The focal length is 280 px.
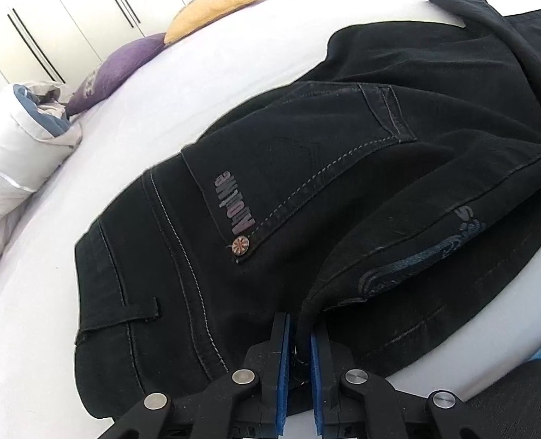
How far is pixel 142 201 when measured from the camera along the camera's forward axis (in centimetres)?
22.4

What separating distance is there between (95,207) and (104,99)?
2.596 feet

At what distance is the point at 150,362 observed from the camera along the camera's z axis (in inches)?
5.88

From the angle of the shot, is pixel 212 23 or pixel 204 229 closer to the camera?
pixel 204 229

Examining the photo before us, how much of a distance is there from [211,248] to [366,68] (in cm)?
20.7

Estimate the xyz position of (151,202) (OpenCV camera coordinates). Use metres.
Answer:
(-0.096, -0.015, 0.219)

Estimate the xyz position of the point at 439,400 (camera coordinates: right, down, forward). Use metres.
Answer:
(0.048, 0.052, 0.059)

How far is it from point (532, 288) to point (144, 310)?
0.781ft

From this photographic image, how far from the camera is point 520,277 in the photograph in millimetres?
106

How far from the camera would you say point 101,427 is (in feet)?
0.538

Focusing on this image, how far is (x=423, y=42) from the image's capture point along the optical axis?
0.230m

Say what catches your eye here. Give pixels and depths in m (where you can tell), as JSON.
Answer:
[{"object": "purple cushion", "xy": [117, 72], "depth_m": 0.879}, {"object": "white bed", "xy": [53, 298]}, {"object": "yellow cushion", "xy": [214, 3]}]

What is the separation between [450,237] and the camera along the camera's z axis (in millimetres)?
112

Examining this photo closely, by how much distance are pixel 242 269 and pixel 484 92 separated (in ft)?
0.753

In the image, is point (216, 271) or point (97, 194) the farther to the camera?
point (97, 194)

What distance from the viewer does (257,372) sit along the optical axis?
8.5 centimetres

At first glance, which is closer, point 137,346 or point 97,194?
point 137,346

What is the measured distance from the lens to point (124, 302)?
0.182 m
